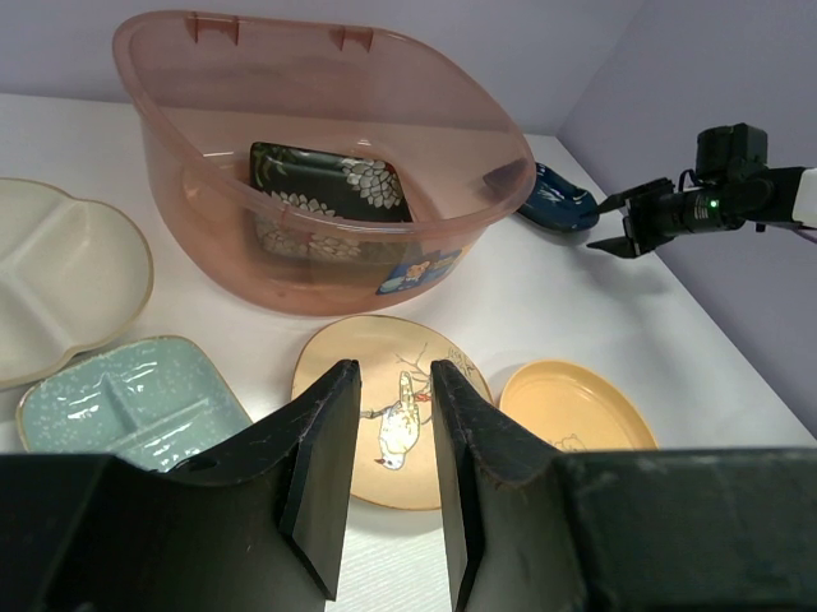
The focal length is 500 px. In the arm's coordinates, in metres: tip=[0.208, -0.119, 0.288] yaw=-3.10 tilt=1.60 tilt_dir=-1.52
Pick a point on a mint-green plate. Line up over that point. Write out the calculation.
Mint-green plate: at (151, 402)
Where the gripper would land: (262, 582)
Error right in the image ≈ -0.109 m
Error up in the image ≈ 0.115 m
Image right, in the arm's axes = (cos(yaw), sin(yaw)) = (cos(-3.10), sin(-3.10)) = (-0.999, -0.042)
Image up, in the arm's axes = (-sin(yaw), cos(yaw)) = (0.042, -0.999)
Move = error right × image right + error up × image up = -0.109 × (-0.999, -0.042) + 0.115 × (0.042, -0.999) = (0.114, -0.110) m
Goal = tip + move = (0.208, -0.119) + (0.114, -0.110) = (0.322, -0.229) m
Length of the move = √(0.114² + (-0.110)²) = 0.158 m
Lined up before moving (within 0.02 m)? 0.158 ≥ 0.02, so no
